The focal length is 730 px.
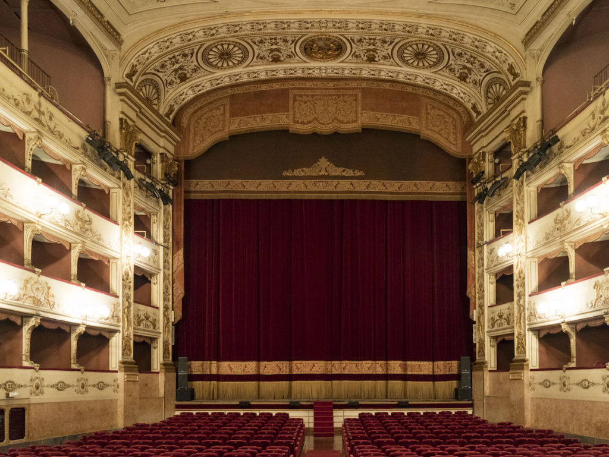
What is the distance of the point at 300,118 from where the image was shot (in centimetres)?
2272

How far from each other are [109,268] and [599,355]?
37.7 feet

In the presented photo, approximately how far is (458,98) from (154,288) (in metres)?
10.8

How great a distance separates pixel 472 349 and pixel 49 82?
566 inches

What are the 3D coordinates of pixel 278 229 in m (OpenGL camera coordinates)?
(-0.83, -0.02, -23.39)

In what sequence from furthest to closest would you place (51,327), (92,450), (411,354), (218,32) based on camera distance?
(411,354) → (218,32) → (51,327) → (92,450)

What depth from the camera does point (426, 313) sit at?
902 inches

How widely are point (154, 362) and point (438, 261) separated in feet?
30.5

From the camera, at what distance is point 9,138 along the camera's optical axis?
45.8ft

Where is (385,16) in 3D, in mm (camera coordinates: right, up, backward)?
(2027, 5288, -18203)

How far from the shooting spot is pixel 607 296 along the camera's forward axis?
44.5 feet

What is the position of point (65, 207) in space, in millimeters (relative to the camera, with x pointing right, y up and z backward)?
(-4896, 439, -14945)

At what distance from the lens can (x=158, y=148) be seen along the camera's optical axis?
2119cm

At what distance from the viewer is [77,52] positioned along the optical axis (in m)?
17.3

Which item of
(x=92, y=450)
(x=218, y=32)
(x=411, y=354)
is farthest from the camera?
(x=411, y=354)

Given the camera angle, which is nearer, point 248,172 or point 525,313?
point 525,313

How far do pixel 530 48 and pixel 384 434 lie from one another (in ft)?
34.0

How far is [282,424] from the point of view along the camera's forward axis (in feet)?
46.5

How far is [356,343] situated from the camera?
2280cm

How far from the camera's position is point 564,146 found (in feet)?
51.7

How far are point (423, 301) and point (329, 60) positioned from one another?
7977 mm

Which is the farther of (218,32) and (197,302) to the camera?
(197,302)

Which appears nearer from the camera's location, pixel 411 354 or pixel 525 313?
pixel 525 313
